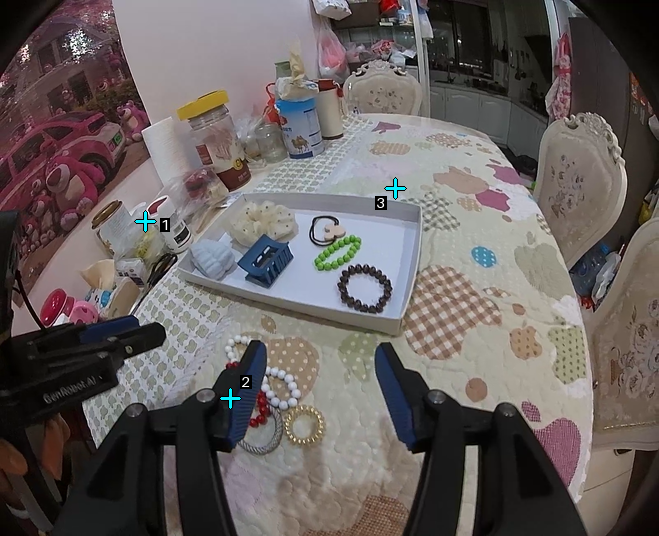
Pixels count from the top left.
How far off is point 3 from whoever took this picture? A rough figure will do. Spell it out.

four hundred forty-three millimetres

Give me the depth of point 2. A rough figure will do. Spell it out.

seventy-seven millimetres

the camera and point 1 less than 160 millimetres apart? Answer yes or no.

no

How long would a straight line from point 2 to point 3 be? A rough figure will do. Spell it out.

four hundred sixty-three millimetres

